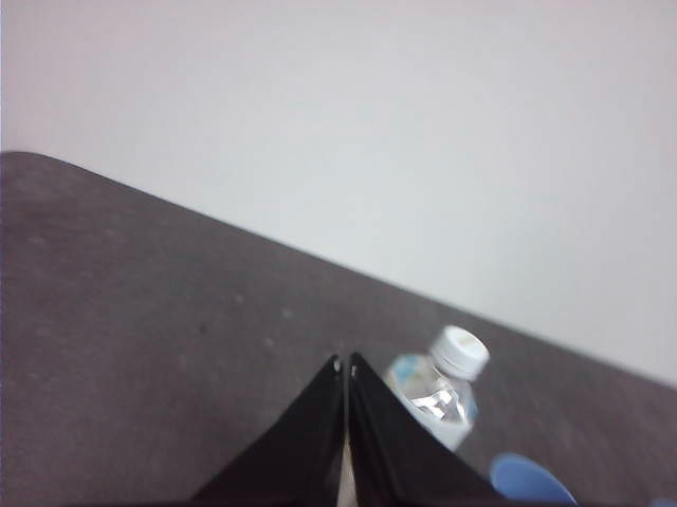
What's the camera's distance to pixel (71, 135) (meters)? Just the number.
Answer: 0.674
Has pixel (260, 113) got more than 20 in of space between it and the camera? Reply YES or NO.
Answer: YES.
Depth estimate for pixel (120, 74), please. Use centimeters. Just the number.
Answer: 63.8
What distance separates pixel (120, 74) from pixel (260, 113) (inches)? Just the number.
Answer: 7.4
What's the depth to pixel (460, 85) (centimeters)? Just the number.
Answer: 66.0
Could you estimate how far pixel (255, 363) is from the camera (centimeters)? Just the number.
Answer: 51.3
